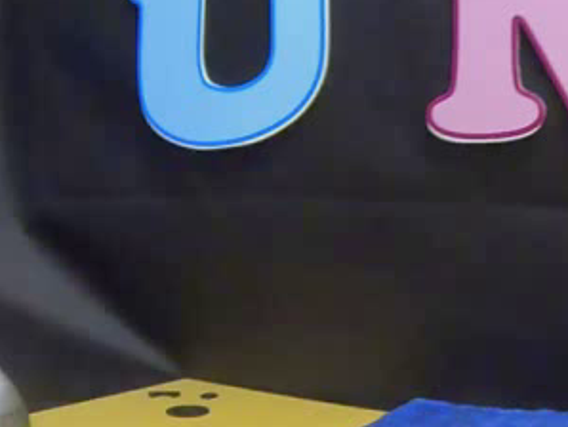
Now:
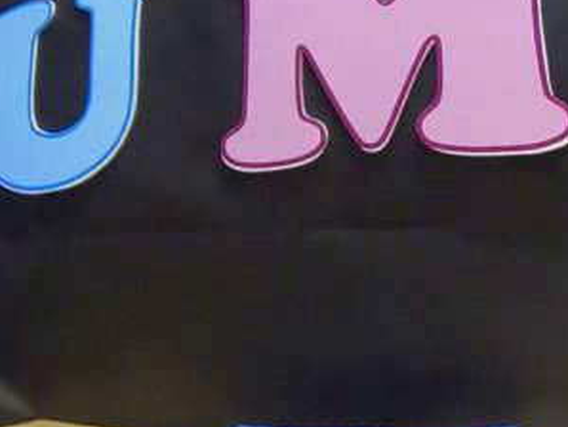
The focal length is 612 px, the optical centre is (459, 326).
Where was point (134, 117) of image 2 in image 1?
[324, 76]
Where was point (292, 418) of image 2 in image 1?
[476, 394]
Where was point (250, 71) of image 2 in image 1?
[460, 38]
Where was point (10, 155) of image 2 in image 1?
[176, 108]
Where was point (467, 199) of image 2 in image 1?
out of view
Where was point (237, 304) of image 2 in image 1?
[431, 276]
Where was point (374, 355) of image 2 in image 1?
out of view
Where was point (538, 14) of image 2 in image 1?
out of view
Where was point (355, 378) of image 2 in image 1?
[549, 359]
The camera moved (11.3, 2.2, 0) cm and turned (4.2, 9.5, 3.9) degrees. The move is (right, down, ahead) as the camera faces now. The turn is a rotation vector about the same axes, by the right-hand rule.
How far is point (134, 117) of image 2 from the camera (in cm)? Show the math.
Same point in image 1: (324, 76)
Lens distortion: too large to triangulate
Depth by eye ≈ 64.4 cm
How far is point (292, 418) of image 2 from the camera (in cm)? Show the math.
Same point in image 1: (476, 394)
Lens distortion: too large to triangulate
Depth by eye ≈ 73.1 cm
